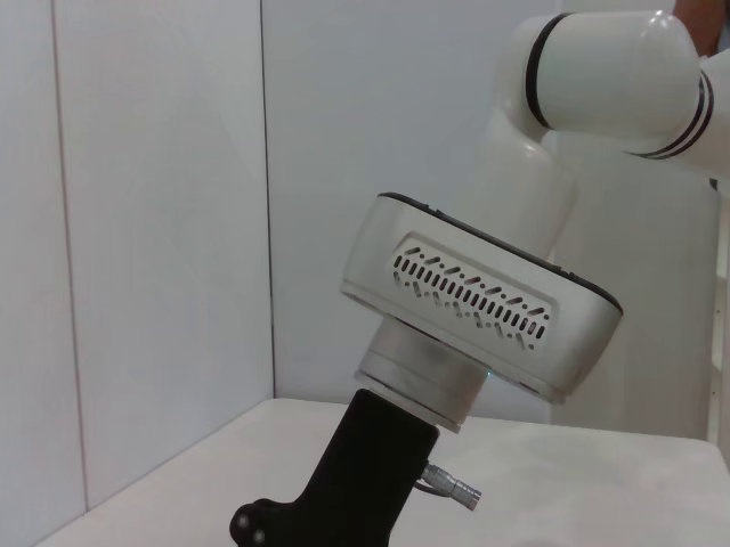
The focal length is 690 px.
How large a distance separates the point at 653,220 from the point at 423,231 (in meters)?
1.598

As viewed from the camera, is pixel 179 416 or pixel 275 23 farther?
pixel 275 23

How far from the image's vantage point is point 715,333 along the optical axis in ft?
5.796

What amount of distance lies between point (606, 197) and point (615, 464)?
116.2 centimetres

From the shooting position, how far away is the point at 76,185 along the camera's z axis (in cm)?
63.8

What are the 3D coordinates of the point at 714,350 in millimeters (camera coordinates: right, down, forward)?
(902, 186, 1773)

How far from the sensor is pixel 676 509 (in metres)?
0.663

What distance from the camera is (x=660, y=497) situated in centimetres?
69.2

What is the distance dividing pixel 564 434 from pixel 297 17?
0.654 m

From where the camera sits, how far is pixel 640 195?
69.78 inches

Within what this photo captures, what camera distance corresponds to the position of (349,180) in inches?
38.17

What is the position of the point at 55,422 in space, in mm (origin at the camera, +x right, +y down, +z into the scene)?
(-267, 129, 621)

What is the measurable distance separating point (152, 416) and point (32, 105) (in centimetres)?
34.4

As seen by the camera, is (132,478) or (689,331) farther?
(689,331)

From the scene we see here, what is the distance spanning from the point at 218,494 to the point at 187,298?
23.1cm

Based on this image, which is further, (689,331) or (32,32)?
(689,331)

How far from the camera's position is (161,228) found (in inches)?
30.07

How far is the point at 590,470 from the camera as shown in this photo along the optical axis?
75.9 centimetres

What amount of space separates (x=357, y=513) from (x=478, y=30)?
2.313 ft

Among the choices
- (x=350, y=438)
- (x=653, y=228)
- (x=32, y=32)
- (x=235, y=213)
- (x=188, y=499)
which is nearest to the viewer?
(x=350, y=438)

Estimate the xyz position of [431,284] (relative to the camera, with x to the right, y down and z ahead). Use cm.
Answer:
(3.6, 0.4, 33.7)

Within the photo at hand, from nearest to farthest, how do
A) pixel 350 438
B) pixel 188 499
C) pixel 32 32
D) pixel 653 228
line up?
pixel 350 438 → pixel 32 32 → pixel 188 499 → pixel 653 228

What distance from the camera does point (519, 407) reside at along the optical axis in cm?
93.9
